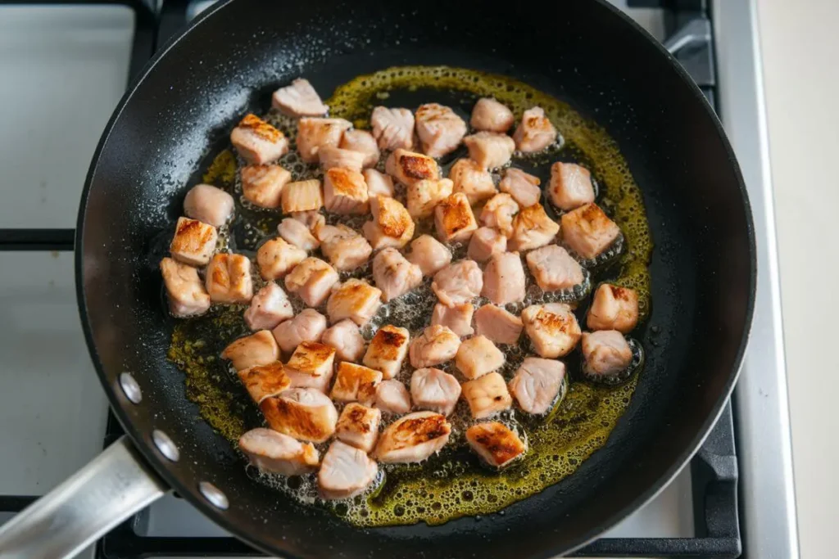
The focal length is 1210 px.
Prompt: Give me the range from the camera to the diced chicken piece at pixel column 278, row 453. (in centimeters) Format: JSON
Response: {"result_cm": 51.5}

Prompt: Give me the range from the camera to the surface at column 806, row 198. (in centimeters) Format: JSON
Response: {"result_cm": 59.5}

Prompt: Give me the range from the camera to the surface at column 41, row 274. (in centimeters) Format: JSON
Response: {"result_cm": 56.7}

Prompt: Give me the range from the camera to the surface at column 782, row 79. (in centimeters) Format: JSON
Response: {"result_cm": 61.7}

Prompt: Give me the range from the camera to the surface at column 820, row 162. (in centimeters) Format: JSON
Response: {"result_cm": 60.2}

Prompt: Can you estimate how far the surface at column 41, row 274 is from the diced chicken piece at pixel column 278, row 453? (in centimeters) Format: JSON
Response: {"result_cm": 14.9}

